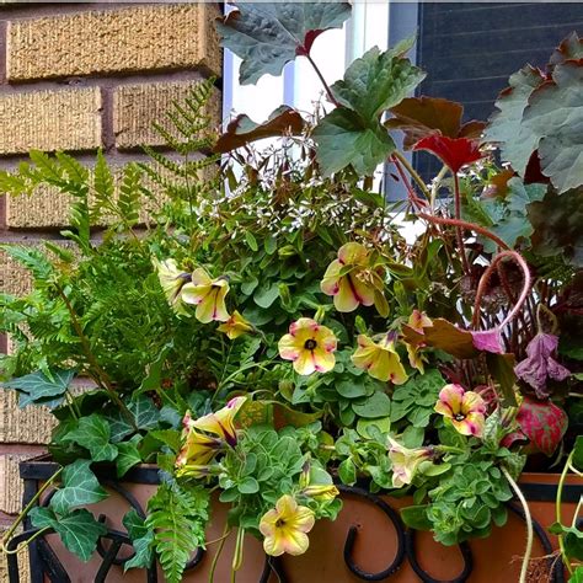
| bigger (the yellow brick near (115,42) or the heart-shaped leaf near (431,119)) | yellow brick |
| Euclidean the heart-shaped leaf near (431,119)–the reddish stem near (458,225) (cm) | 10.1 |
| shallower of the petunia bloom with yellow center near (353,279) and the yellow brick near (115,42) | petunia bloom with yellow center |
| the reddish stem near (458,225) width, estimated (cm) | 0.4 |
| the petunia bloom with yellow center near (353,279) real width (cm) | 5.6 |
